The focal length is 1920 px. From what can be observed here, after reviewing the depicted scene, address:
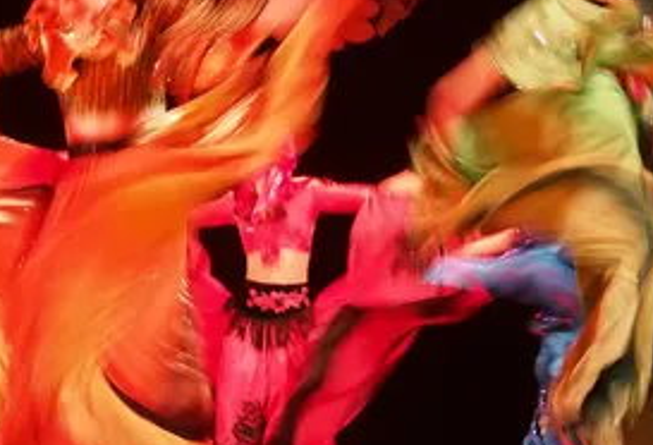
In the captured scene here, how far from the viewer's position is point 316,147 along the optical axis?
231 inches

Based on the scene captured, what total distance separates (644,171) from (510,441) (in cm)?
156

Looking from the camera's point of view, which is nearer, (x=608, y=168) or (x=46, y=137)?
(x=608, y=168)

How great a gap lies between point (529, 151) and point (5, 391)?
1.34 meters

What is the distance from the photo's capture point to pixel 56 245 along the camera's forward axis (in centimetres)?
431

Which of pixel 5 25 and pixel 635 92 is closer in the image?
pixel 635 92

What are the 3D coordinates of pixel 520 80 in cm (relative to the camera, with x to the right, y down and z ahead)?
(47, -34, 460)

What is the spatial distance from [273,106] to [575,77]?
0.74 metres

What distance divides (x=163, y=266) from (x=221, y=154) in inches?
11.3

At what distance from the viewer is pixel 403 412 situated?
19.0 feet

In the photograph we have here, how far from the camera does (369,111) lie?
5.86m

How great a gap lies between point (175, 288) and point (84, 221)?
258 millimetres

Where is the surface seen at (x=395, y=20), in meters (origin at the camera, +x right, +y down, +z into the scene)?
(0.21, -0.61, 5.79)

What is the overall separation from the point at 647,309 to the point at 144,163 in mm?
1175

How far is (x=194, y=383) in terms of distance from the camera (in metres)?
4.34

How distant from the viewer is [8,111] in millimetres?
6138

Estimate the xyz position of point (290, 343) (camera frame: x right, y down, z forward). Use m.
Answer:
(-0.10, 0.34, 5.41)

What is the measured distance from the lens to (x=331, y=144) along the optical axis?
5878 millimetres

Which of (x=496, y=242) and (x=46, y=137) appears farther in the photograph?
(x=46, y=137)

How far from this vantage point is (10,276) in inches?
174

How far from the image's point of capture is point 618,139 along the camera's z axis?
4.42 meters
